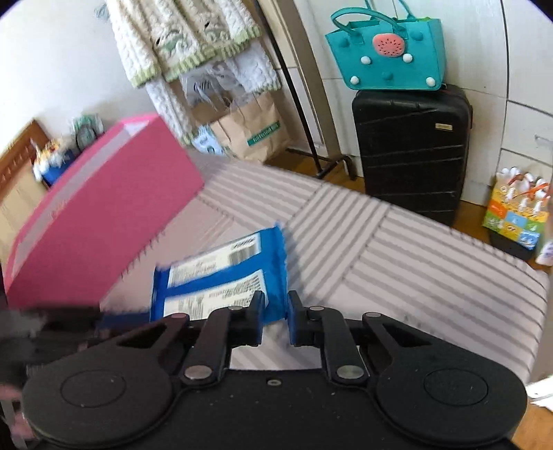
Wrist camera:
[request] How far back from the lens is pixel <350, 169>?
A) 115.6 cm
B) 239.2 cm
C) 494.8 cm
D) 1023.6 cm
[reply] A)
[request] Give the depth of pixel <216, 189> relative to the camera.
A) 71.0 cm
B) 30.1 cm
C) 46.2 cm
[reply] B)
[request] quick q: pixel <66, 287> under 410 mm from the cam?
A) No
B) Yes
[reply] B)
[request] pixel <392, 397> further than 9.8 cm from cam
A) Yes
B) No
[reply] B)
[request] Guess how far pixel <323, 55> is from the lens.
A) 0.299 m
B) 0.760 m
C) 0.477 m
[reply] B)
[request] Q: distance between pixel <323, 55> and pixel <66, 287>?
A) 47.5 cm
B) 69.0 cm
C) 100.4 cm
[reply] C)
